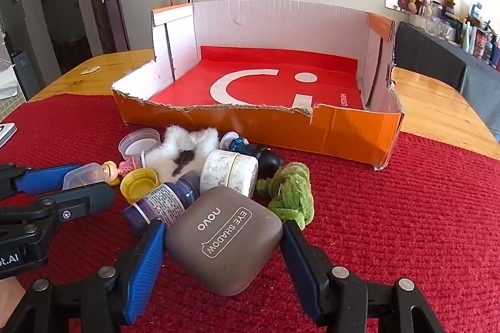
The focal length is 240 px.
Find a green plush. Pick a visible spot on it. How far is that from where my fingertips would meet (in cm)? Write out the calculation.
Where the fingertips would meet: pixel (224, 229), depth ≈ 12.9 cm
Green plush: pixel (289, 190), depth ≈ 13.4 cm
Ahead = object depth − fingertip depth = 13.4 − 12.9 = 0.5 cm
Right of the fingertips ≈ 3.8 cm
Down from the fingertips ≈ -2.1 cm
Straight-line distance = √(ahead² + right² + down²) = √(0.5² + 3.8² + (-2.1)²) = 4.4 cm
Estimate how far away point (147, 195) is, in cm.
14.4
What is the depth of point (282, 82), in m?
0.302
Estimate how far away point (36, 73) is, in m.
1.914
